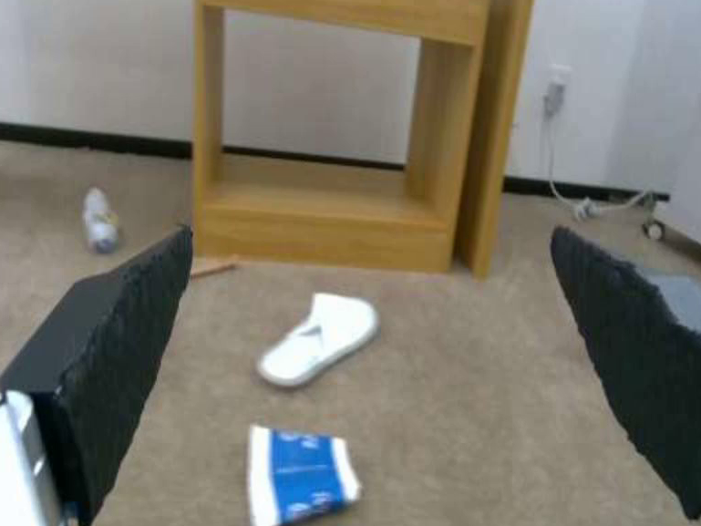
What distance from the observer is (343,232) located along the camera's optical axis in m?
0.96

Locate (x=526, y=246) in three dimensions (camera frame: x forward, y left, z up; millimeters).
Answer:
(1238, -494, 35)

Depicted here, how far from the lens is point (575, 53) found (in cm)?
157.6

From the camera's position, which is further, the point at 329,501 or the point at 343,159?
the point at 343,159

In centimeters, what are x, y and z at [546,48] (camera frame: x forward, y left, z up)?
(155.9, -70.3, 57.8)

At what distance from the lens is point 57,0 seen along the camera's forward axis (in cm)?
129.2

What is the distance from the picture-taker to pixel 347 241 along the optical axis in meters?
0.97

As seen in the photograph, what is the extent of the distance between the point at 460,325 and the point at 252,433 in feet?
1.52

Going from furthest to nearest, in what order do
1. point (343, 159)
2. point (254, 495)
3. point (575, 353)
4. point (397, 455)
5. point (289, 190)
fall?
point (343, 159) → point (289, 190) → point (575, 353) → point (397, 455) → point (254, 495)

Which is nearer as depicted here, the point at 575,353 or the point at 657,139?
the point at 575,353

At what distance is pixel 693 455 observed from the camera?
3.30 inches

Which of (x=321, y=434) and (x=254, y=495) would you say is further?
(x=321, y=434)

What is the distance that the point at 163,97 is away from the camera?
141.3 centimetres

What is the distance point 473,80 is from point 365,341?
476 millimetres

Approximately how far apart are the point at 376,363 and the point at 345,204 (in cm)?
37.8

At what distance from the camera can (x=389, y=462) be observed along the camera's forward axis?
1.847 feet

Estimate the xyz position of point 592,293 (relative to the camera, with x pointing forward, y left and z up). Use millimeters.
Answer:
(109, -60, -6)

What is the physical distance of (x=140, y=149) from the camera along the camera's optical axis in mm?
1434

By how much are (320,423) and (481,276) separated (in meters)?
0.57

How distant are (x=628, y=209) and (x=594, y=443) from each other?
1316mm

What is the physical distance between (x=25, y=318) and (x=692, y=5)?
212.5cm

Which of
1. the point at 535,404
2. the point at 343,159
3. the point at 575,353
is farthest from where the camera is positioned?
the point at 343,159

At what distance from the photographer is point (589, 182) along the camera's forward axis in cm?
172.0
